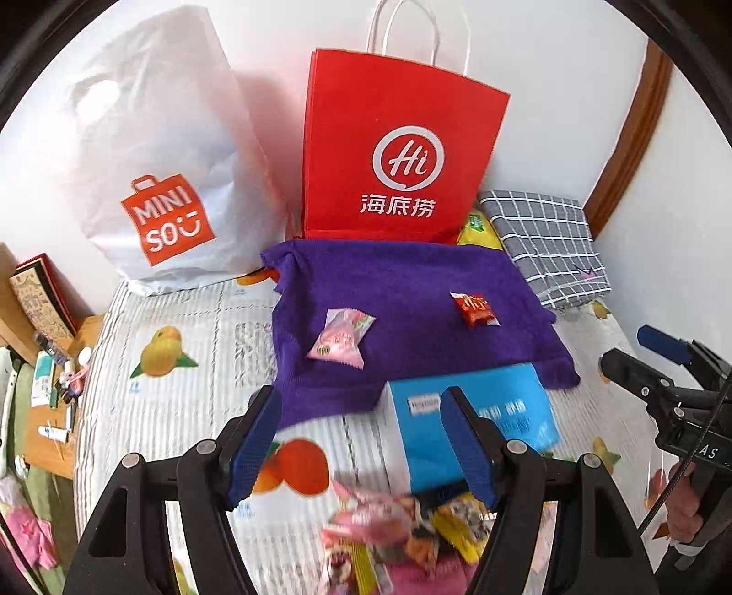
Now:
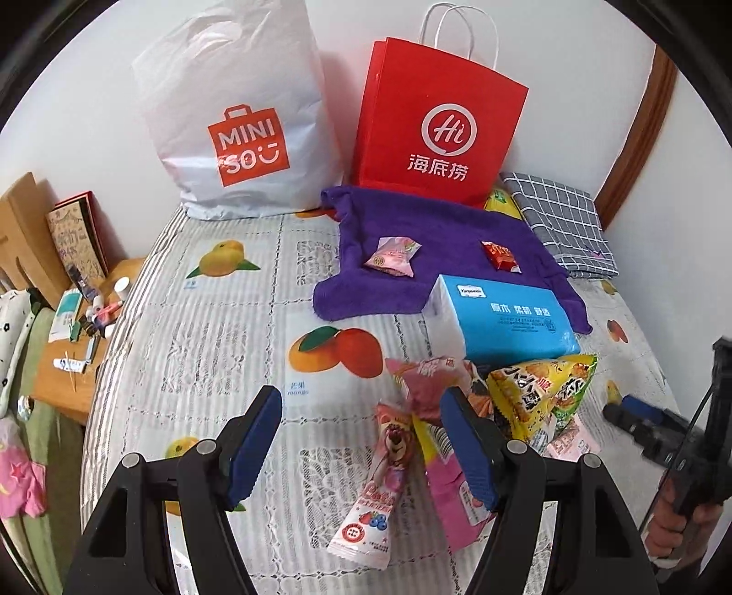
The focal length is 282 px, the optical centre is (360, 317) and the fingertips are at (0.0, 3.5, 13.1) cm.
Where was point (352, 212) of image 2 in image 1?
[291, 284]
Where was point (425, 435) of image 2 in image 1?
[366, 565]
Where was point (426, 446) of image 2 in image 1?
[363, 581]
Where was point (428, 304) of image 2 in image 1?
[379, 406]
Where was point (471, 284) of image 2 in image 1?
[425, 391]
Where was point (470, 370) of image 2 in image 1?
[412, 511]
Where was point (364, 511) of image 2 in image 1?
out of view
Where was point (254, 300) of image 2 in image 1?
[195, 407]
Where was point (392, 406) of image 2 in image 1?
[336, 530]
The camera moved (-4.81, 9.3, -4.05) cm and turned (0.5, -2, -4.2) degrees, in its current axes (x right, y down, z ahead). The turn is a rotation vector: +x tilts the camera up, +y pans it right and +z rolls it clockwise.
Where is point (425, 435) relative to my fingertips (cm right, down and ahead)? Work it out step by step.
Same point in image 1: (366, 565)
Lens distortion: too large to triangulate
Depth ≈ 17.4 cm
Right of the camera ≈ 4.3 cm
Down from the camera ≈ 7.8 cm
Offset = (right, down, depth) − fingertips = (4.3, 7.8, 17.4) − (0.0, 3.5, 13.1) = (4.3, 4.3, 4.3) cm
Between the fingers? no
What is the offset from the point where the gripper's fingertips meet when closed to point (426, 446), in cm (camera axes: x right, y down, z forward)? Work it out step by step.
Same point in image 1: (363, 581)
Lens distortion: too large to triangulate
Depth ≈ 16.6 cm
Right of the camera ≈ 4.2 cm
Down from the camera ≈ 8.3 cm
Offset = (right, down, depth) − fingertips = (4.2, 8.3, 16.6) − (0.0, 3.5, 13.1) = (4.2, 4.8, 3.5) cm
Between the fingers? no
